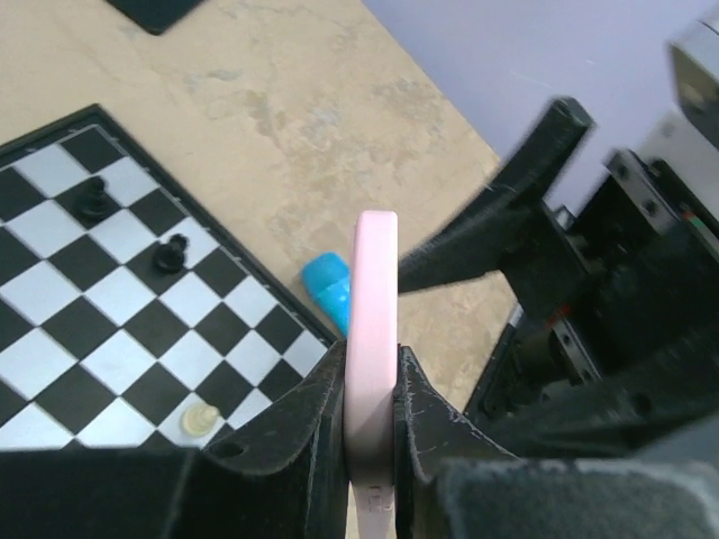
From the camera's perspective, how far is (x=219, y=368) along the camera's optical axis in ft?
1.313

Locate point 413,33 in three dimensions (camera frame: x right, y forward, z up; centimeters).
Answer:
(8.2, 71.5, 35.3)

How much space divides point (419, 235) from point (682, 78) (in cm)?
45.0

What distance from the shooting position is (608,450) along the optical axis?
0.561 feet

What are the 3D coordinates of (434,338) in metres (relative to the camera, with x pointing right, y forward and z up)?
(0.086, 0.547, -0.079)

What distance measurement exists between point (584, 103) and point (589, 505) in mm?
729

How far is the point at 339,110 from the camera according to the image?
0.600 m

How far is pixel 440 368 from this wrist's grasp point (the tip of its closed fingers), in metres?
0.407

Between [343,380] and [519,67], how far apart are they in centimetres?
67.4

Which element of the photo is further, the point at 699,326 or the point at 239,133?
the point at 239,133

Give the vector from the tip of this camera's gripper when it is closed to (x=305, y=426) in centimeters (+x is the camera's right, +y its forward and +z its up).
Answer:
(-1.4, -6.4, -0.2)

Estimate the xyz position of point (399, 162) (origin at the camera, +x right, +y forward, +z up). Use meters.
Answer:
(0.052, 0.620, 0.138)

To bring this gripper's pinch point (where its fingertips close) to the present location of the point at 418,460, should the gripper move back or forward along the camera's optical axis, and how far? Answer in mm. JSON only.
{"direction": "back", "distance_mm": 83}

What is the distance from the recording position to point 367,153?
599 millimetres

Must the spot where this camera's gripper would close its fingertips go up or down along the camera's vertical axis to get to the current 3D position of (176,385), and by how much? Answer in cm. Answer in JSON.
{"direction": "down", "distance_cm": 6.3}

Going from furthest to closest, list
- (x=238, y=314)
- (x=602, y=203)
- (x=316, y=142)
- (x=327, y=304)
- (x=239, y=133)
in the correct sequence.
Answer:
1. (x=316, y=142)
2. (x=239, y=133)
3. (x=327, y=304)
4. (x=238, y=314)
5. (x=602, y=203)

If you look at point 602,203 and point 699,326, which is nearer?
point 699,326

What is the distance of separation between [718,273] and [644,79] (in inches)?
22.19

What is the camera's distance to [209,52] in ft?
1.753

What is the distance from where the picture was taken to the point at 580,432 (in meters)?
0.166

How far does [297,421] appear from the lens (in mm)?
87

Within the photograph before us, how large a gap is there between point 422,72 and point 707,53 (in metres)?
0.629

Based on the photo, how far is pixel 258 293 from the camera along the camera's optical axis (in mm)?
441

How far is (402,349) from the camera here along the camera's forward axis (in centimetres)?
13.4

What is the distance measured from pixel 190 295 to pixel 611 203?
0.328m

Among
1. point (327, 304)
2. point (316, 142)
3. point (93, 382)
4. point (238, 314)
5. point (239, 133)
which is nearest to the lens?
point (93, 382)

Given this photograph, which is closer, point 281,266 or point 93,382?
point 93,382
